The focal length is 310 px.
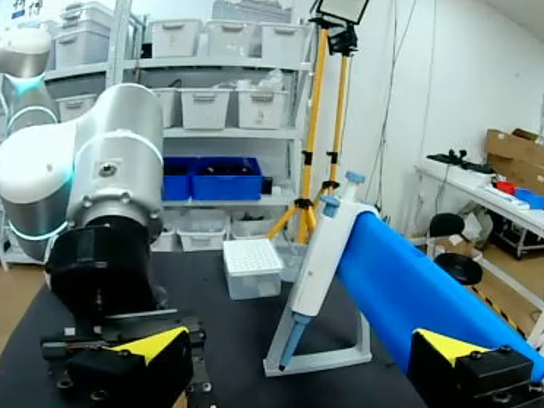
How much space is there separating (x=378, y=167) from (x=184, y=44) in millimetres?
1836

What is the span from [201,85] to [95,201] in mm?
2037

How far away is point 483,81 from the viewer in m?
2.46

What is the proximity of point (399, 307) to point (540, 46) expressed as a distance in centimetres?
447.4

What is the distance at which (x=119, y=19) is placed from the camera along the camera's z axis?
1412 mm

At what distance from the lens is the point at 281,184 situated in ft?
6.81

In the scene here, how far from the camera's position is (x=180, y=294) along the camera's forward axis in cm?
57.4

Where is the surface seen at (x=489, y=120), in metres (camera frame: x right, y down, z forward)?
(2.267, -0.939, 2.603)

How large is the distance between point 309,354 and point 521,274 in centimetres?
275.6

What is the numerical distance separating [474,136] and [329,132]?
1650 millimetres

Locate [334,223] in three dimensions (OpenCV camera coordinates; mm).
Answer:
(55, 16, 268)

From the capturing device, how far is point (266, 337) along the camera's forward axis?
0.47 meters

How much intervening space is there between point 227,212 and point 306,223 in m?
0.66

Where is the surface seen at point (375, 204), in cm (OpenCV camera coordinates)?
(92.1, -0.7, 266.3)

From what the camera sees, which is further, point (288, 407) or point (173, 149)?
point (173, 149)

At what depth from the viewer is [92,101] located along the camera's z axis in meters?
1.58

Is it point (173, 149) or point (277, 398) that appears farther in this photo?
point (173, 149)

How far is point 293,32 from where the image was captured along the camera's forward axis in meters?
1.61

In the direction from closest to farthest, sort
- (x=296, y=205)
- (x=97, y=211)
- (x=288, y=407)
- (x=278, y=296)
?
(x=97, y=211)
(x=288, y=407)
(x=278, y=296)
(x=296, y=205)

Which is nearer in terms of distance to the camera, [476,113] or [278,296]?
[278,296]

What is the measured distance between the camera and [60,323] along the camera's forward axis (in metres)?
0.44

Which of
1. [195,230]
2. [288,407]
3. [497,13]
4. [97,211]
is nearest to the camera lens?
[97,211]

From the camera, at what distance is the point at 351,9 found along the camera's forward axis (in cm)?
142.8
